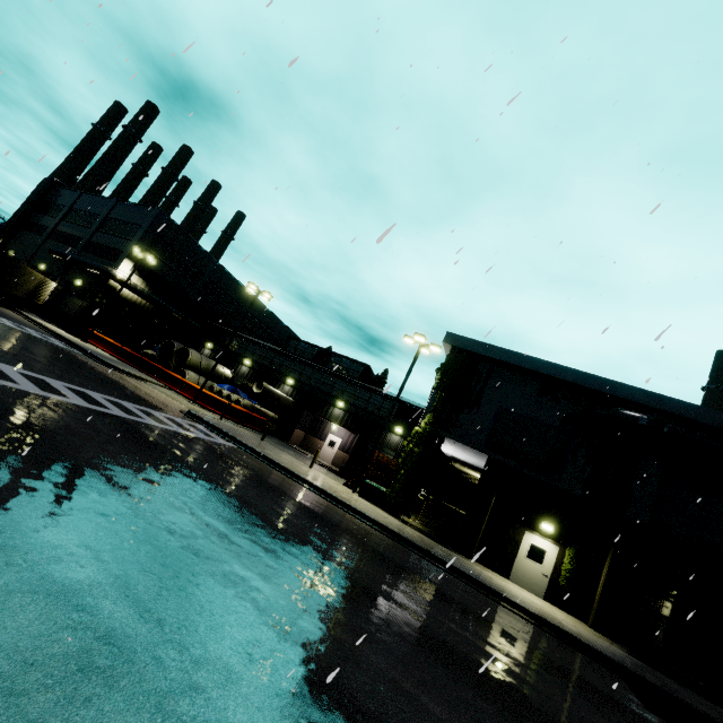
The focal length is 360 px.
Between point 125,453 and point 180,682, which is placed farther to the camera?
point 125,453

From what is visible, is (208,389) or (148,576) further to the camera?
(208,389)

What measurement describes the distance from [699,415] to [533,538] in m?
9.16

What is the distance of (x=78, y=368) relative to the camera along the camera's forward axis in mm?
17734

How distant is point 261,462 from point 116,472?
33.1ft

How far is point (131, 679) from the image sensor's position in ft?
10.1

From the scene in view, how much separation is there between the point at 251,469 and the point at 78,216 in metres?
45.7

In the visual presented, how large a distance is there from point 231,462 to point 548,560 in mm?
14930

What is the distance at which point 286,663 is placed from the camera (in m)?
4.23

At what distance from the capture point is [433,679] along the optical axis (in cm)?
549

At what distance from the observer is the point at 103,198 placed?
1656 inches

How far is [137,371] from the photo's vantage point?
29109mm

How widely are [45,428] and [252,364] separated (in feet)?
100

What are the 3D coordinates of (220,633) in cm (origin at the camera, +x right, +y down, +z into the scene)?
(-163, 315, 419)

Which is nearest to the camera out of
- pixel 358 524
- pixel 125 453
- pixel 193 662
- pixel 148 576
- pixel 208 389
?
pixel 193 662

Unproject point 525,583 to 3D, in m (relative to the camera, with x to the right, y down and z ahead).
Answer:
(7.58, 10.24, 16.67)

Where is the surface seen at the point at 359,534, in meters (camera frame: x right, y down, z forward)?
(-0.06, 5.97, 12.45)

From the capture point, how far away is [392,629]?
6.48 meters

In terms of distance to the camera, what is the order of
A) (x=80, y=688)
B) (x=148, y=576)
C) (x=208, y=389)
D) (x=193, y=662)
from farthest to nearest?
(x=208, y=389) → (x=148, y=576) → (x=193, y=662) → (x=80, y=688)

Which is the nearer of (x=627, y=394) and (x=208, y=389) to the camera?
(x=627, y=394)

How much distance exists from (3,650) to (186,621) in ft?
5.51

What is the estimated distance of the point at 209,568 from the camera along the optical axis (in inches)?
215

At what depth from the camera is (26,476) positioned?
548cm
